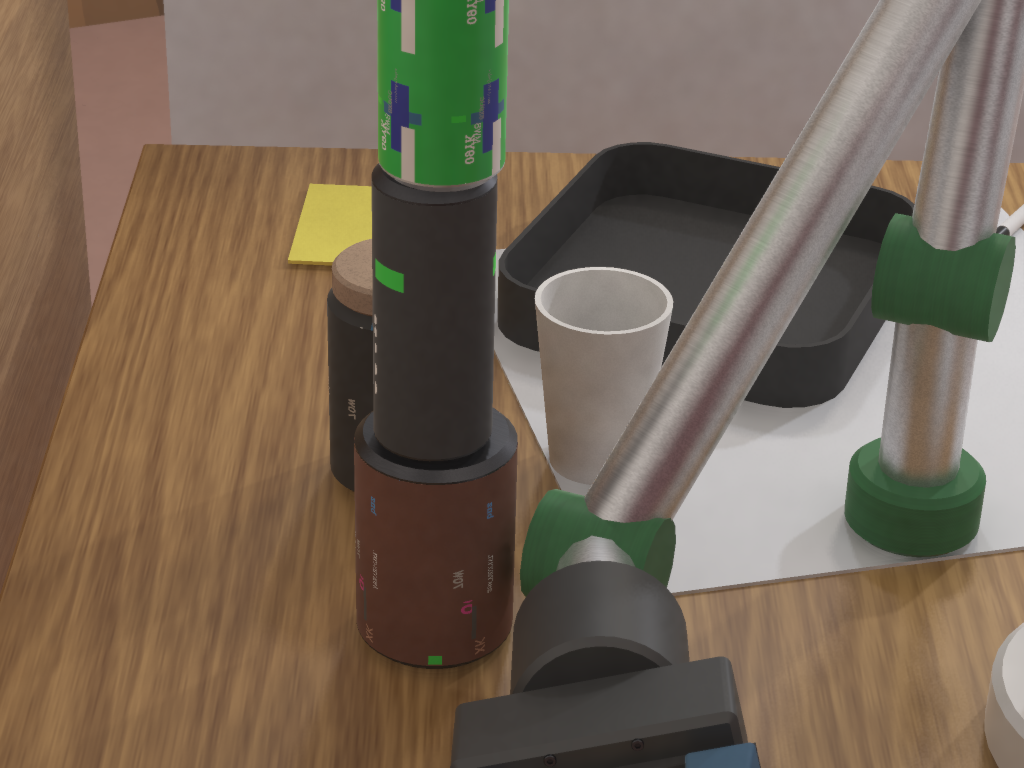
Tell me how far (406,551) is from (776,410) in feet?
1.018

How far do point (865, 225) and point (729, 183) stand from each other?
90mm

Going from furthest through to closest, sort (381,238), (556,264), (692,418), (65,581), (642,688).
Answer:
(556,264), (65,581), (692,418), (381,238), (642,688)

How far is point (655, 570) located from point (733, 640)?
7.7cm

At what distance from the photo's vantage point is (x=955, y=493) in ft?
3.783

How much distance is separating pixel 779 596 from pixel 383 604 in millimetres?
201

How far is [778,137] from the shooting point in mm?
1767

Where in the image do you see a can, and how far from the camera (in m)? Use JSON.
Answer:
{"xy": [435, 550], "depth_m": 1.044}

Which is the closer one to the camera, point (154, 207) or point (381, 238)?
point (381, 238)

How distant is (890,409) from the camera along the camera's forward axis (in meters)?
1.150

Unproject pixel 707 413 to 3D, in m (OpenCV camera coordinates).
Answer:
(0.088, 0.013, 1.048)

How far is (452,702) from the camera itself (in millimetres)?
1063

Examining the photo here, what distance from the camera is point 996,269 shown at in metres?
1.087

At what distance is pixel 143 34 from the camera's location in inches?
135.06

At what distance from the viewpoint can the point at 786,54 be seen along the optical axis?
1732 millimetres

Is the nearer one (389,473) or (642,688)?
(642,688)

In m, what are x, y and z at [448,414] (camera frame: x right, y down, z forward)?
(-0.028, 0.013, 1.015)

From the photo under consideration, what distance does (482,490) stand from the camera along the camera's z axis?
1.036 m
